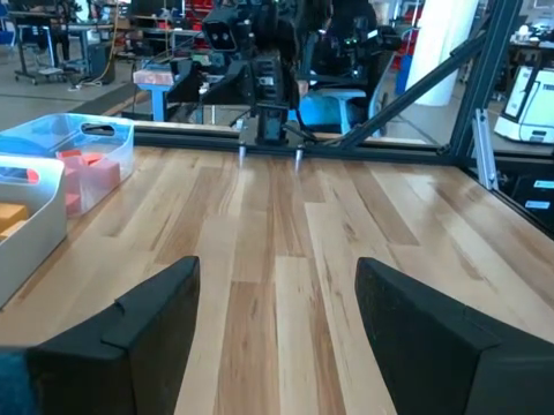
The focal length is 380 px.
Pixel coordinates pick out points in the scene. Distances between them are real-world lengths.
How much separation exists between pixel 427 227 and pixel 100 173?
0.45 m

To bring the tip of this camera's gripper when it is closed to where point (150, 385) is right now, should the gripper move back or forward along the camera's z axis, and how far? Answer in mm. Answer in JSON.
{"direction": "back", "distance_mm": 45}

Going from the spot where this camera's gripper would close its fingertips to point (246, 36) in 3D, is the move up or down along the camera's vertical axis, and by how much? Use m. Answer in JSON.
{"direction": "up", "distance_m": 0.236}

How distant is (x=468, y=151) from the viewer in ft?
2.47

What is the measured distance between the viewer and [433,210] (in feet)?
1.86

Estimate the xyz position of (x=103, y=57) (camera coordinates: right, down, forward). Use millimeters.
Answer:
(-1834, -1589, 3811)

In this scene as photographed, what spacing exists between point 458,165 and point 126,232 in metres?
0.64

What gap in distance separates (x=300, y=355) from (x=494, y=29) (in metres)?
0.65

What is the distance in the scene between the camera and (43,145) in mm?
555

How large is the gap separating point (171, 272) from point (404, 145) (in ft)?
2.49

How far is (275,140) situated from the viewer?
2.380 feet

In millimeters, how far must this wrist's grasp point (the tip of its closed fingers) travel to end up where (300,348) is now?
212

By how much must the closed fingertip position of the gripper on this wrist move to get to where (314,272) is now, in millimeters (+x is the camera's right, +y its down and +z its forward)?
(36, 48, 286)

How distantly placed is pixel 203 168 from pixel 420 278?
39.1 cm

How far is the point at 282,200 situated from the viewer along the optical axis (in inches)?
21.81

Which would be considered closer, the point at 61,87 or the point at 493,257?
the point at 493,257

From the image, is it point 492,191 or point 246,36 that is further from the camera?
point 492,191

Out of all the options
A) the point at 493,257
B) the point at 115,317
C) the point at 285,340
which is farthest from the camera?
the point at 493,257

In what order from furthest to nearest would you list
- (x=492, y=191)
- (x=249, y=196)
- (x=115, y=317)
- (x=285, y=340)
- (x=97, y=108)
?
(x=97, y=108) > (x=492, y=191) > (x=249, y=196) > (x=285, y=340) > (x=115, y=317)

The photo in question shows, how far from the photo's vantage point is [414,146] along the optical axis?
0.78 m

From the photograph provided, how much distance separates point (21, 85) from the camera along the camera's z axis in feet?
13.63

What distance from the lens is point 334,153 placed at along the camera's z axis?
0.74 m

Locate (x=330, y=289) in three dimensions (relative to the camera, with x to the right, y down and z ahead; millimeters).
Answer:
(52, 81, 372)

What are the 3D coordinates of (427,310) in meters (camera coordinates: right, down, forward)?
(0.029, 0.020, 0.075)

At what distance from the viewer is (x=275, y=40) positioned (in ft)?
1.59

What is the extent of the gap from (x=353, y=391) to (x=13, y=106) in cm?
458.4

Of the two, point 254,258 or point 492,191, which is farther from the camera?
point 492,191
